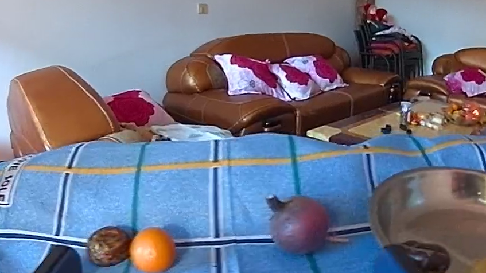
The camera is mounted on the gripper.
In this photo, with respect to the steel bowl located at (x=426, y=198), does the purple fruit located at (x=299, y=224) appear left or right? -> left
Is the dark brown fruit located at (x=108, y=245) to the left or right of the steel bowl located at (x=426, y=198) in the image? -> left
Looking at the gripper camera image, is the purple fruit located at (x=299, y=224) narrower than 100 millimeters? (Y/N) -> Y
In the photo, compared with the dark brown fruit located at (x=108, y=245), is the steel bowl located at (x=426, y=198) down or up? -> up
